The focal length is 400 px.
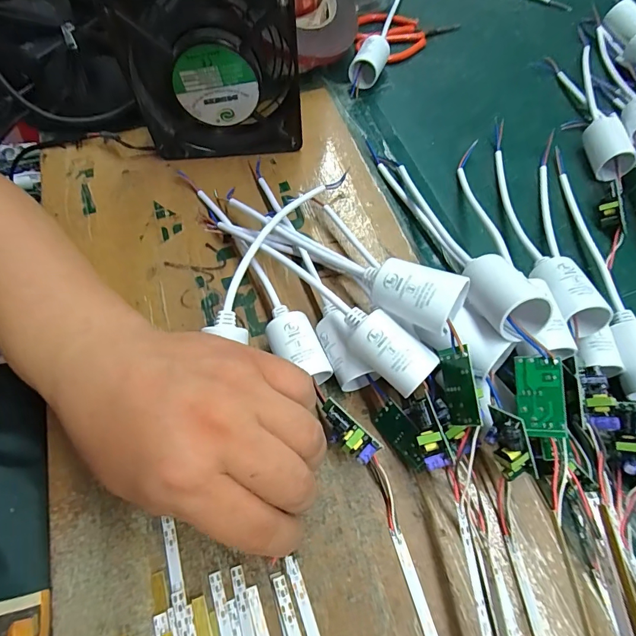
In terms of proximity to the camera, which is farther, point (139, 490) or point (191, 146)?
point (191, 146)

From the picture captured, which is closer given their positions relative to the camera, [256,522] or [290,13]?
[256,522]

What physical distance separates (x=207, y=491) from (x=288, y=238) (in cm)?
17.0

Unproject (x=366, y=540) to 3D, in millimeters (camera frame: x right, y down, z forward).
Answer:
(26, 117, 212)

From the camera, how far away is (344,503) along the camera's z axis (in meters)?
0.220

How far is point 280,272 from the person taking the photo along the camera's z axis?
0.944ft

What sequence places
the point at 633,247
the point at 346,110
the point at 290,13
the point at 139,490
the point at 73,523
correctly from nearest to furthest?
the point at 139,490 < the point at 73,523 < the point at 290,13 < the point at 633,247 < the point at 346,110

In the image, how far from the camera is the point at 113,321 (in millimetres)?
199

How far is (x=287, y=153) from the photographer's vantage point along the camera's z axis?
342 mm

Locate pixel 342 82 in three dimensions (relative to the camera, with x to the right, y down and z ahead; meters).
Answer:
(0.023, -0.228, 0.388)

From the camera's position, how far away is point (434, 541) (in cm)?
21.0

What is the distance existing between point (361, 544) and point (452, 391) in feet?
0.309

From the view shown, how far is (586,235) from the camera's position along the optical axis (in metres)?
0.301

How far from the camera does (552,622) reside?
19.3 cm

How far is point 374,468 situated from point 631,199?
292 mm

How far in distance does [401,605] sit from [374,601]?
0.52 inches

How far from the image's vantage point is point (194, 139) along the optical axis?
1.090 ft

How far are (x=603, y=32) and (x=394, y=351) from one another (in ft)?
1.451

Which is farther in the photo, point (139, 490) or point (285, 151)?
point (285, 151)

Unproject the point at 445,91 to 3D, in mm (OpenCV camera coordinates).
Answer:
(122, -218, 385)

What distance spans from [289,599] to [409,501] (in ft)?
0.254

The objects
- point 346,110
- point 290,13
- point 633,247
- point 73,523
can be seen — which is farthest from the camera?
point 346,110

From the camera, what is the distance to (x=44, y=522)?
0.714ft
